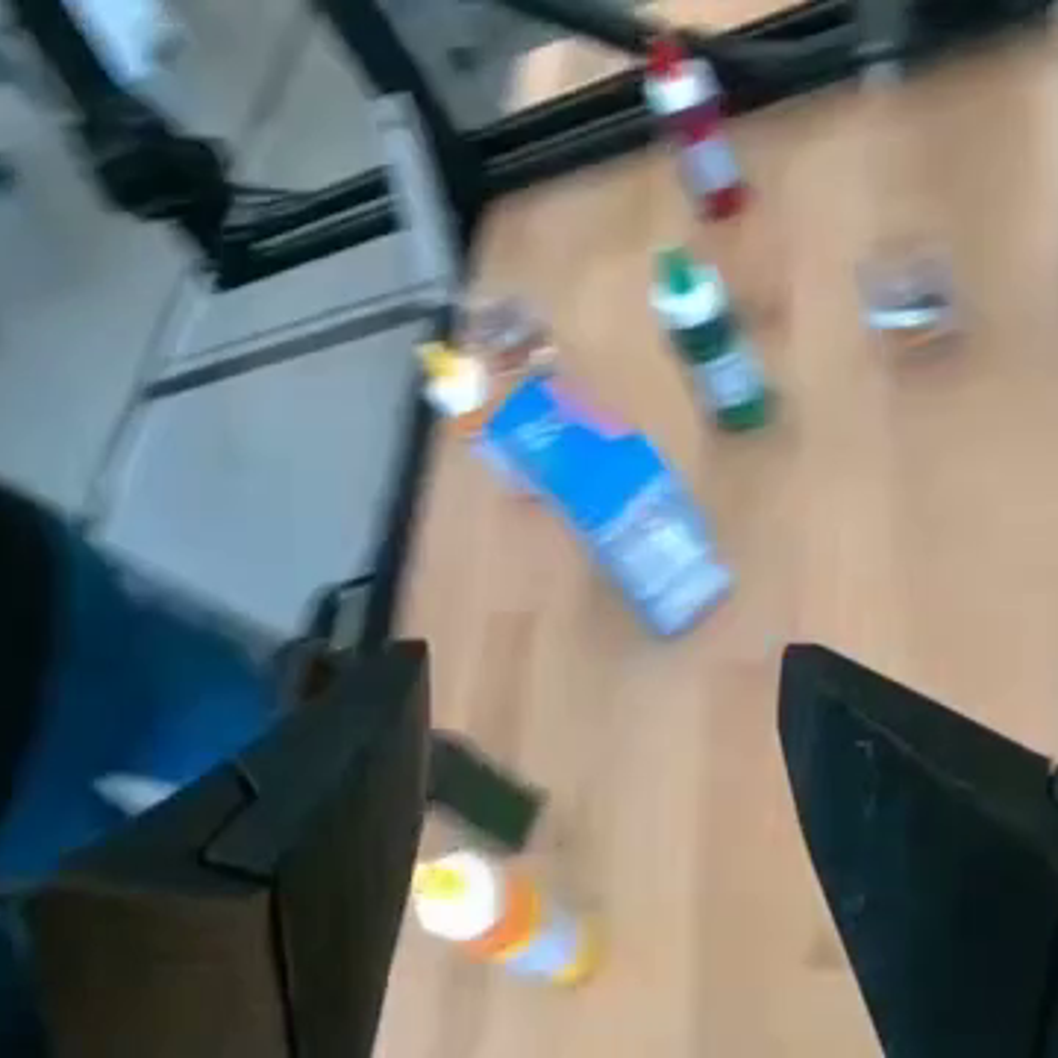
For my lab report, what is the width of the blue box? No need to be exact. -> ~5 centimeters.
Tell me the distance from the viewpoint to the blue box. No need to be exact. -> ~38 centimeters.
